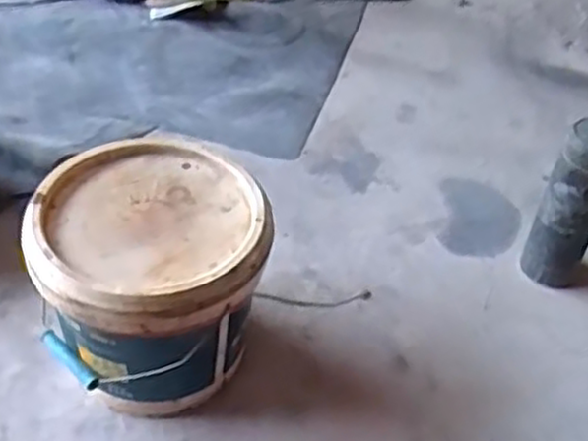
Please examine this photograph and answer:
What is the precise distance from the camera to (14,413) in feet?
2.437

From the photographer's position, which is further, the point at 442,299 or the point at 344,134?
the point at 344,134

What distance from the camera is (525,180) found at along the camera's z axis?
1.036 m

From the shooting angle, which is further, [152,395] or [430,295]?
[430,295]

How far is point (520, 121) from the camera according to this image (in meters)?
1.128

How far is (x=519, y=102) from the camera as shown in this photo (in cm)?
116.1

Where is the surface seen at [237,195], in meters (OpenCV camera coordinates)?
(-0.052, -0.023, 0.696)

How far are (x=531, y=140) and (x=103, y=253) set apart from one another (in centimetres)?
70.3

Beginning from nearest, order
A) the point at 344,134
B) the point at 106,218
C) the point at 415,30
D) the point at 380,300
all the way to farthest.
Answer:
the point at 106,218 → the point at 380,300 → the point at 344,134 → the point at 415,30

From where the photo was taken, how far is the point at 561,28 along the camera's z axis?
1343 millimetres

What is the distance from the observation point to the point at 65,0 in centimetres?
127.9

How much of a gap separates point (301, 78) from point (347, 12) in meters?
0.237

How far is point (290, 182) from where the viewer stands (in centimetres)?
100.8

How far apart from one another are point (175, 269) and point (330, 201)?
15.25 inches

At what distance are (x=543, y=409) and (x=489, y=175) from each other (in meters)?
0.371

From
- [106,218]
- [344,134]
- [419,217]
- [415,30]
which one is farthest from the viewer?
[415,30]

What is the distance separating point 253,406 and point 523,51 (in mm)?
835

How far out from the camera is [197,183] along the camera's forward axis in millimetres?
713

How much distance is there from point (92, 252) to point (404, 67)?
736mm

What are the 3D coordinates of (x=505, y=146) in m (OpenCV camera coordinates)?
(0.311, -0.109, 1.085)

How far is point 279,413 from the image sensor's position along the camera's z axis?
75.6 centimetres

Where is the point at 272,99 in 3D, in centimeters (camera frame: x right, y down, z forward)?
(-3.3, -18.4, 113.7)

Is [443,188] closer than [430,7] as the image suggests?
Yes
